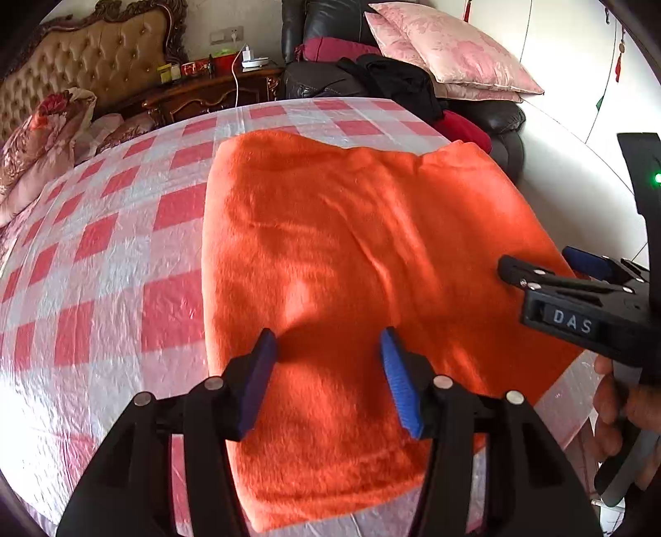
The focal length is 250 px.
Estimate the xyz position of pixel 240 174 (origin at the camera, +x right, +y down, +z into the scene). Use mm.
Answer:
(-61, -68, 160)

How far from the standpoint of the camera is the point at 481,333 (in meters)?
0.121

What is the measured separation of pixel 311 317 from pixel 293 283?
0.068ft

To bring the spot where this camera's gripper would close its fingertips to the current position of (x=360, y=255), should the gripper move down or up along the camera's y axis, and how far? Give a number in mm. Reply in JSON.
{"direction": "up", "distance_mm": 45}

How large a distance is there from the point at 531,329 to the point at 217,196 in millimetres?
225

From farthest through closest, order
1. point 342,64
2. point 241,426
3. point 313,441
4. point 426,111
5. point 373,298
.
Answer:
point 342,64, point 426,111, point 373,298, point 313,441, point 241,426

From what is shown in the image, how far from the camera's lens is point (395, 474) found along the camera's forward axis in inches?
3.01

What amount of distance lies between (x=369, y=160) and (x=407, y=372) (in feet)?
0.550

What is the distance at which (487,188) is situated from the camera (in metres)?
0.182

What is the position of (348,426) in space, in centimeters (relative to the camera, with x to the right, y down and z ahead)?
(0.8, 6.5, 9.4)

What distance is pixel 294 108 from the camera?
0.360 m

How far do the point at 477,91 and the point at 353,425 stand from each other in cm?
100.8

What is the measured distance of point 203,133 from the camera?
306mm

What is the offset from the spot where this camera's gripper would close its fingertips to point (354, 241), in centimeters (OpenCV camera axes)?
(1.5, -5.4, 2.2)

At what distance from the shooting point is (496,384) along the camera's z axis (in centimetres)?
9.9

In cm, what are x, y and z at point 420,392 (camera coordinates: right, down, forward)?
(3.0, 3.9, 7.3)

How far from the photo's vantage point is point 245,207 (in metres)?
0.152

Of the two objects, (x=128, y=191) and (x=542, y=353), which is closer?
(x=542, y=353)

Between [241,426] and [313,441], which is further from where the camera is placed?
[313,441]

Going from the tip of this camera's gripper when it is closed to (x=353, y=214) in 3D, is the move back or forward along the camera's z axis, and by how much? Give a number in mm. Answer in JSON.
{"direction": "forward", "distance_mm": 33}

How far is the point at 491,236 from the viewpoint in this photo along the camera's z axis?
0.547 feet

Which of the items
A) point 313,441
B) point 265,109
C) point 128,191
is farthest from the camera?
point 265,109

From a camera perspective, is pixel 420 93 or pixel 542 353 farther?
pixel 420 93

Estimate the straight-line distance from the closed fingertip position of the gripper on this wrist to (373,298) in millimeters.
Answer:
32

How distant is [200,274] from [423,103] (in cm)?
70.7

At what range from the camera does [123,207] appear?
0.209m

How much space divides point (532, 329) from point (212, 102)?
1.109m
